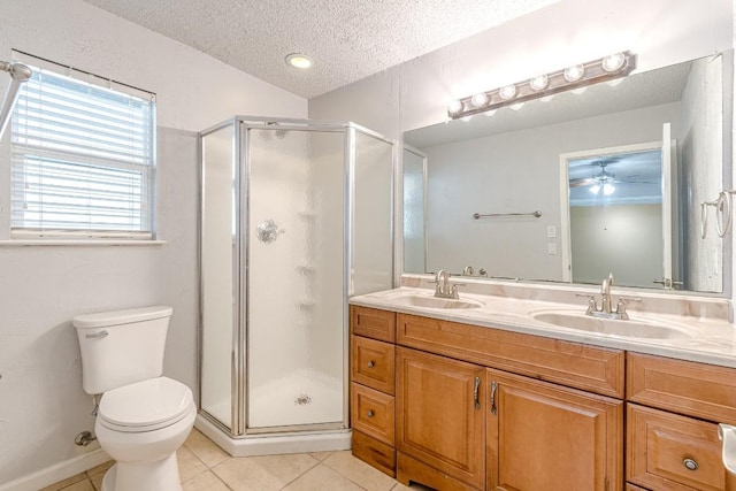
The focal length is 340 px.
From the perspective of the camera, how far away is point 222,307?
2.02 m

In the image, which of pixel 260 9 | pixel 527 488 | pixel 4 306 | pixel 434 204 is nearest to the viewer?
pixel 527 488

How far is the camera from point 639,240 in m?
1.57

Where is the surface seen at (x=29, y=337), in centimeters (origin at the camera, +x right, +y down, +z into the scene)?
(-157, 43, 157)

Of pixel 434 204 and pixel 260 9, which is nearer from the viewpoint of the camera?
pixel 260 9

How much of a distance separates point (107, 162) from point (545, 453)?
2468mm

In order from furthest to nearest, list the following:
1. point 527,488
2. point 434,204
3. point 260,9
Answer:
point 434,204 > point 260,9 > point 527,488

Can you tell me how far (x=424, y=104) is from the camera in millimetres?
2232

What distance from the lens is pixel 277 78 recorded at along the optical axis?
2.53 metres

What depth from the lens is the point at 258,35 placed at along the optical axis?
200 centimetres

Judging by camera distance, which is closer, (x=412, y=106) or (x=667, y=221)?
(x=667, y=221)

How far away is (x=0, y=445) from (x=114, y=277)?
82cm

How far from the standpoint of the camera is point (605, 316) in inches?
57.7

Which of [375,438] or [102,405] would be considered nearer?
[102,405]

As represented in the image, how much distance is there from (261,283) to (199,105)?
4.05 feet

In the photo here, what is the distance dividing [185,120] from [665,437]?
2683mm

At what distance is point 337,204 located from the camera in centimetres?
205

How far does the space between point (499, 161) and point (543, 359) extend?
3.80 feet

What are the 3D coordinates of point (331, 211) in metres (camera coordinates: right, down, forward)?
(-0.22, -0.21, 2.06)

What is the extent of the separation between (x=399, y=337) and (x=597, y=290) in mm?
989

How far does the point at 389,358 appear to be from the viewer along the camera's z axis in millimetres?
1717

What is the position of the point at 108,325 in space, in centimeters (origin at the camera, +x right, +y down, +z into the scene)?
(-126, 39, 164)

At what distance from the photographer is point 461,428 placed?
1.44 meters
